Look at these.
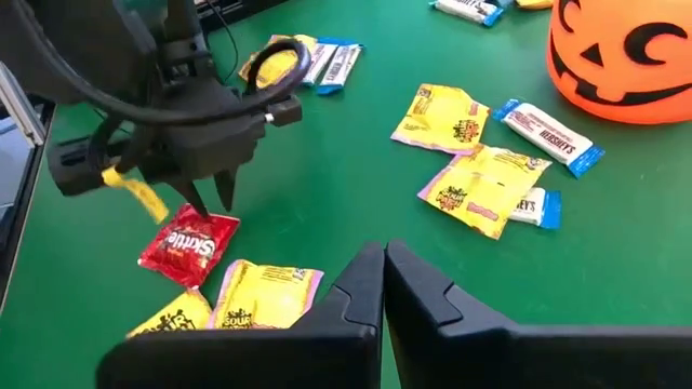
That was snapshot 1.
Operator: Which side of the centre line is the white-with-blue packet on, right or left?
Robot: right
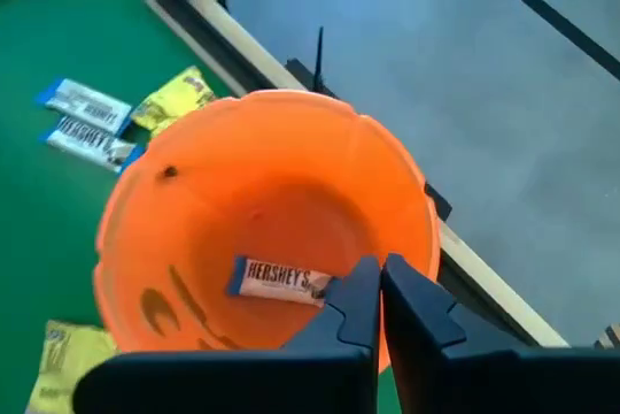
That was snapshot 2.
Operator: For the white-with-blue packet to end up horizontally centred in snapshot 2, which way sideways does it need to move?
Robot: right
